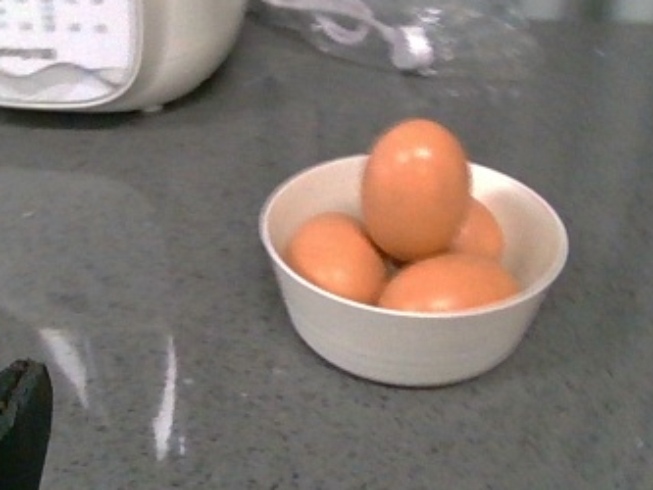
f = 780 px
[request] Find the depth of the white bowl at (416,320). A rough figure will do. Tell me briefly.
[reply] It's roughly 268 mm from the lens.
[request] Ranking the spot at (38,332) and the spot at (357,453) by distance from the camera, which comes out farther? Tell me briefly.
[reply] The spot at (38,332) lies farther out.
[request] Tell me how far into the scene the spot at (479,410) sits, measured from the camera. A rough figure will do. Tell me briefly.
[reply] 294 mm or so.
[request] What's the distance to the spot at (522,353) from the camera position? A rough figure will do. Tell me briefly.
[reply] Looks like 321 mm.
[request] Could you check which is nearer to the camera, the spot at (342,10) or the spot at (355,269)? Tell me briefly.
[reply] Closer: the spot at (355,269)
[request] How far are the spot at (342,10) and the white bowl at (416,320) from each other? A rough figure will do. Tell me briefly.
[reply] About 411 mm.
